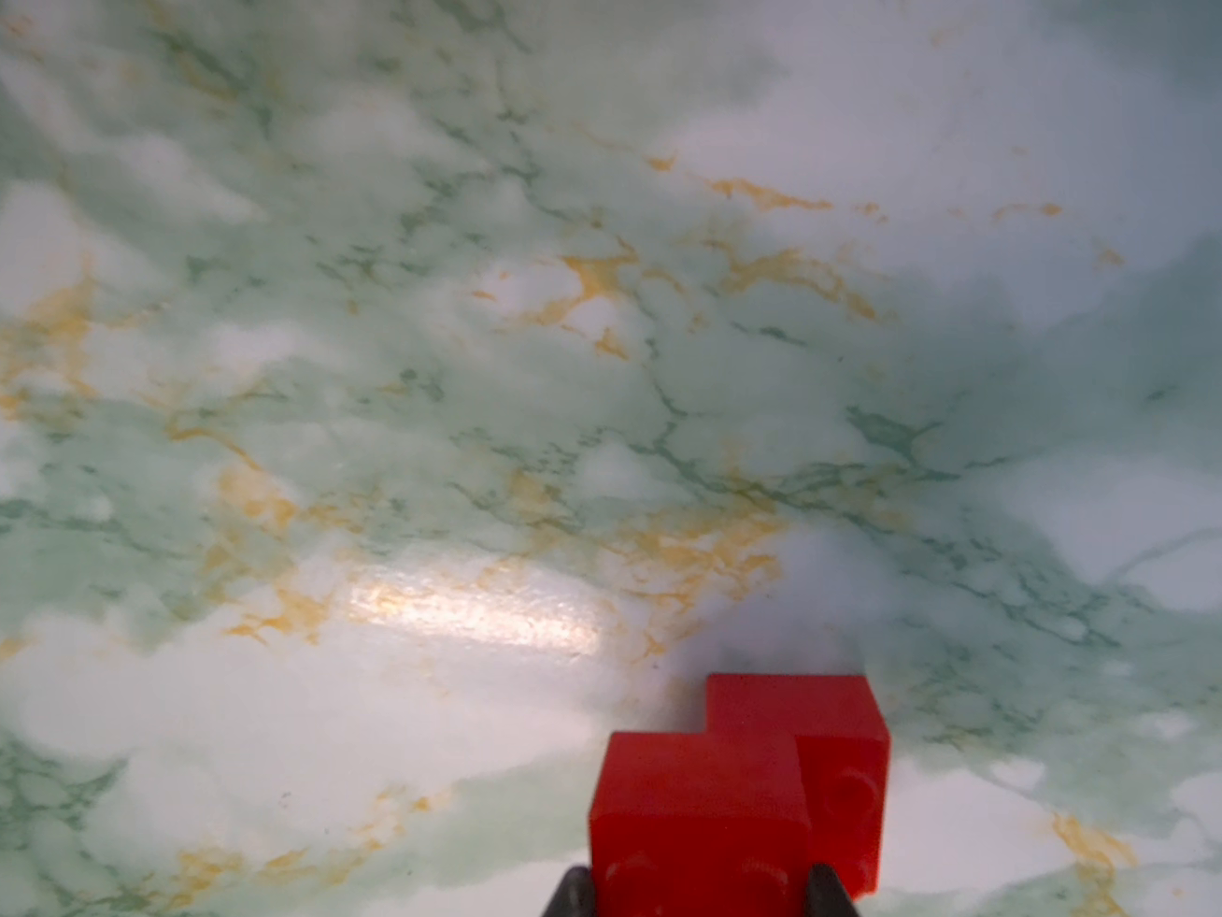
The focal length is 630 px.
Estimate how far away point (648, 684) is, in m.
0.12
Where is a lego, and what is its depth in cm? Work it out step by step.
Position in the image: (696, 820)
Edge pixels: (593, 872), (807, 872)
Span in the image = 807 − 593 = 214 px
Physical span ≈ 2.9 cm
Distance from the camera = focal length × physical span ÷ span in the image = 630 × 2.9 ÷ 214 = 8.5 cm
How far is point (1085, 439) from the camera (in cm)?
10.9
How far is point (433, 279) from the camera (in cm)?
10.6
